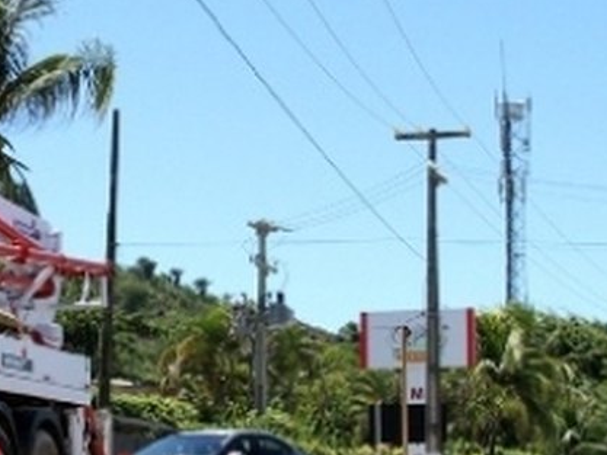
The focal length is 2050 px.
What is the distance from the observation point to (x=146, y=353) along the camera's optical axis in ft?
252

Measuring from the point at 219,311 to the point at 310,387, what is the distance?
413cm

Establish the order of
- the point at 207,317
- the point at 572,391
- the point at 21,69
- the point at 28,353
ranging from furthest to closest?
the point at 572,391 > the point at 207,317 > the point at 21,69 > the point at 28,353

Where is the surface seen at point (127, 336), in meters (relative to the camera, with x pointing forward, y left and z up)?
(74.16, 6.39, -3.96)

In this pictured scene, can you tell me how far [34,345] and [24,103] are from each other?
15.7m

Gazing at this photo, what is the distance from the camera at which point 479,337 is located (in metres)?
60.1

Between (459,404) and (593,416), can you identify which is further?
(593,416)

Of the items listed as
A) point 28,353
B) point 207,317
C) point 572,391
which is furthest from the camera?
point 572,391

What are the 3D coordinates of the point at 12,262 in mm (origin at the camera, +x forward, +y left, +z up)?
(19651, 2807, -335)

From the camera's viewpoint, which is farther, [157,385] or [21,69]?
[157,385]

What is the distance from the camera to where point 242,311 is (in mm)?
61908

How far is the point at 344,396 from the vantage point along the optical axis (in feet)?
194

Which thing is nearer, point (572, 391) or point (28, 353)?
point (28, 353)

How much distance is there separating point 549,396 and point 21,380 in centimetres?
4328

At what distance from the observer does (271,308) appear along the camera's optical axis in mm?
61376

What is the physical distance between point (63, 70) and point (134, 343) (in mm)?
41463

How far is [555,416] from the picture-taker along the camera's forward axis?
61.8m

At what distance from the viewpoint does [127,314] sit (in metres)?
77.8

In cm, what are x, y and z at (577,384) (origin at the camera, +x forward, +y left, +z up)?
(7856, -1037, -598)

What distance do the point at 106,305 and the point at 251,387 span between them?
3529 centimetres

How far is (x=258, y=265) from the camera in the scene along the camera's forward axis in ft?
203

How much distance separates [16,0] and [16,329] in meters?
14.5

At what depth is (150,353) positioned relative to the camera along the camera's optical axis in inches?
3024
